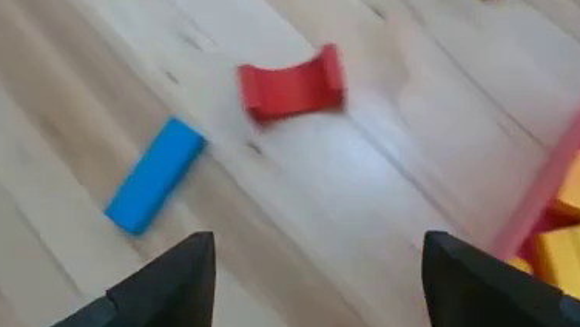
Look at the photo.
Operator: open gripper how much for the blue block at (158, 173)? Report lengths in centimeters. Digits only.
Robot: 2.8
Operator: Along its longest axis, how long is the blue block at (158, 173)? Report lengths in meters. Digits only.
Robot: 0.074
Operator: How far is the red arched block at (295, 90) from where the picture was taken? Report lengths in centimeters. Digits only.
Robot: 31.5
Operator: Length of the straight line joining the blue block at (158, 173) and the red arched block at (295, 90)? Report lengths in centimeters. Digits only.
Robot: 10.1
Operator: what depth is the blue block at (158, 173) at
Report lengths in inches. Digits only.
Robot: 12.3
